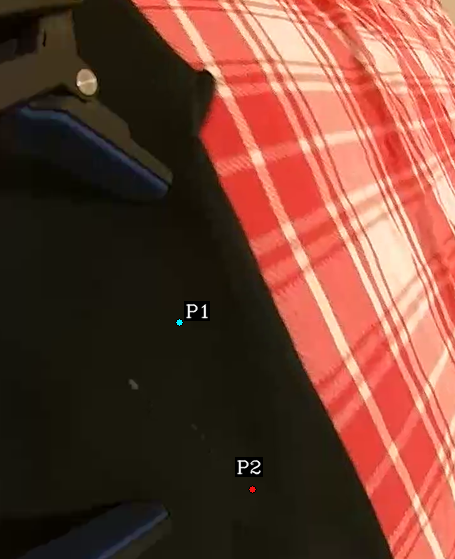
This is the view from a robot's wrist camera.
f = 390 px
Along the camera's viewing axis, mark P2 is 5 inches out.
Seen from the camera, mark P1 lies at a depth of 5 inches.
